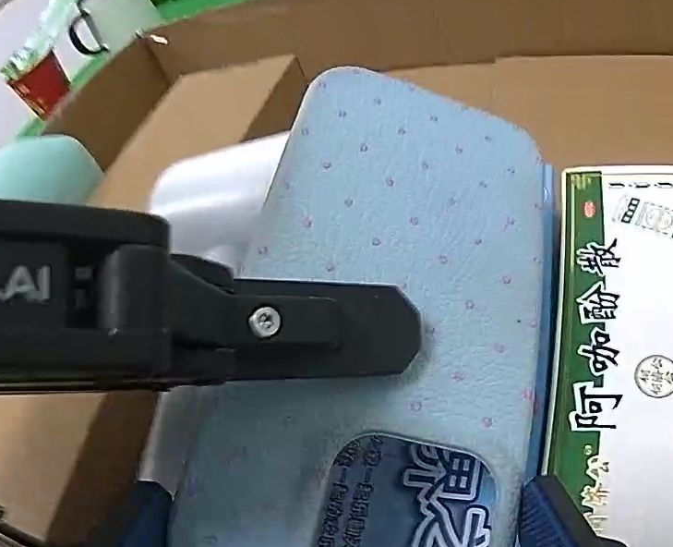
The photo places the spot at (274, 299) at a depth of 98 millimetres.
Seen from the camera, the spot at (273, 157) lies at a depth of 179 millimetres.
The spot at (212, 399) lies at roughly 117 millimetres from the camera.
